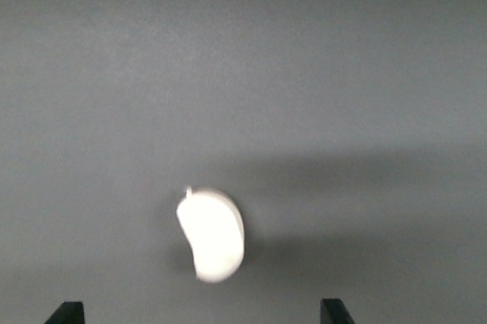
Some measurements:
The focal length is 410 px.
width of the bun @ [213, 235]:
1.7 inches
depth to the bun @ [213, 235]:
11.6 inches
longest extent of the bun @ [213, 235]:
2.7 inches
